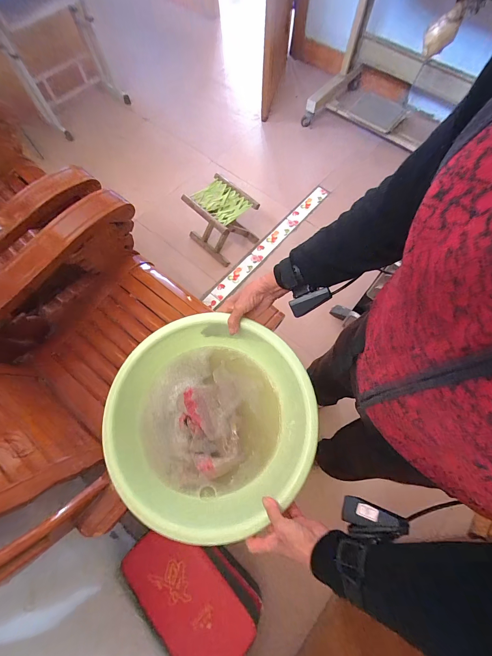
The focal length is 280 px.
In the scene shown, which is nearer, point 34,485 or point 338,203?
point 34,485

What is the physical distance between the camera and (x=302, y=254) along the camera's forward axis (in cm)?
43.5

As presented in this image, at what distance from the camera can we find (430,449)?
0.26 meters

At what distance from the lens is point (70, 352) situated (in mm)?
950

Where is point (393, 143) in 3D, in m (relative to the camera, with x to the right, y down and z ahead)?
(1.016, -1.274, 1.929)

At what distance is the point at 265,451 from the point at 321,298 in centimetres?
31.3

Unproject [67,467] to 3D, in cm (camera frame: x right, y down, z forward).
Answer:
(-41.9, 32.8, 65.5)

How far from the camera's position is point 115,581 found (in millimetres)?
757

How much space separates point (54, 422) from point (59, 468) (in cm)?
16.2

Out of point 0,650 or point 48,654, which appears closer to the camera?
point 0,650

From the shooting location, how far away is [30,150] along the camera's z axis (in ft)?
6.13

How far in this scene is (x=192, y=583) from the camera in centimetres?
76.1

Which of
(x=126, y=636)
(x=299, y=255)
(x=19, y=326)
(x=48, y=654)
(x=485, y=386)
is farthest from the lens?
(x=19, y=326)

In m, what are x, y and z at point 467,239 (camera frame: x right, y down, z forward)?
(0.141, -0.056, 0.178)

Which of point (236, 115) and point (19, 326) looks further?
point (236, 115)

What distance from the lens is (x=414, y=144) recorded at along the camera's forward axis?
195.4 centimetres

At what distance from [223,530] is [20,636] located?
461 millimetres

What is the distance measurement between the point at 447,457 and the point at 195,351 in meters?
0.46

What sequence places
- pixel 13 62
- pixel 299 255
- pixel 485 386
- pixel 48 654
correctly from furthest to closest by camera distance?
pixel 13 62
pixel 48 654
pixel 299 255
pixel 485 386

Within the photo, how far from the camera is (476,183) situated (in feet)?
0.58

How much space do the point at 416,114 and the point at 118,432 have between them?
2.89 meters

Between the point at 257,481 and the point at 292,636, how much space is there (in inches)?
31.55

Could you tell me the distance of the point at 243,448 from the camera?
54.1cm
